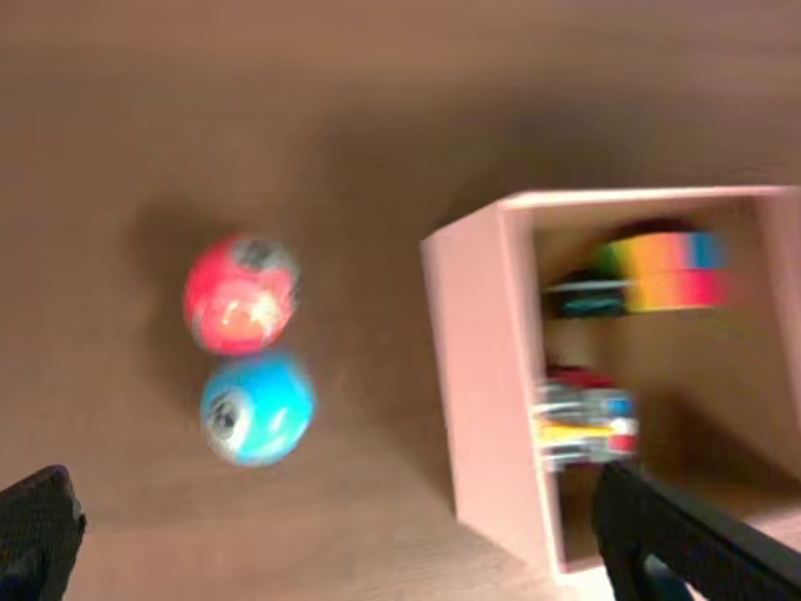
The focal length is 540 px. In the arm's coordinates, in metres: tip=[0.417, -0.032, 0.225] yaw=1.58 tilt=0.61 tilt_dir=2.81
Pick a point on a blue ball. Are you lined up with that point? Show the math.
Blue ball: at (257, 406)
Going straight down, the gripper lands at: (253, 409)
Gap right in the image ≈ 0.002 m
Gap up in the image ≈ 0.001 m
Image right, in the arm's axes = (cos(yaw), sin(yaw)) = (cos(1.58), sin(1.58)) = (-0.009, 1.000)
Image up, in the arm's axes = (-sin(yaw), cos(yaw)) = (-1.000, -0.009)
Move = gap right × image right + gap up × image up = 0.002 × (-0.009, 1.000) + 0.001 × (-1.000, -0.009) = (-0.001, 0.002) m
New position = tip + move = (0.417, -0.032) + (-0.001, 0.002) = (0.416, -0.030) m
Distance to move = √((-0.001)² + 0.002²) = 0.002 m
Lined up (within 0.02 m)? 0.002 < 0.02, so yes
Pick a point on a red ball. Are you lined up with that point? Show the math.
Red ball: at (242, 282)
Going straight down, the gripper lands at: (253, 409)
Gap right in the image ≈ -0.007 m
Gap up in the image ≈ 0.063 m
Image right, in the arm's axes = (cos(yaw), sin(yaw)) = (cos(1.58), sin(1.58)) = (-0.009, 1.000)
Image up, in the arm's axes = (-sin(yaw), cos(yaw)) = (-1.000, -0.009)
Move = gap right × image right + gap up × image up = -0.007 × (-0.009, 1.000) + 0.063 × (-1.000, -0.009) = (-0.063, -0.008) m
New position = tip + move = (0.417, -0.032) + (-0.063, -0.008) = (0.354, -0.040) m
Distance to move = √((-0.063)² + (-0.008)²) = 0.064 m
Lined up (within 0.02 m)? 0.064 ≥ 0.02, so no
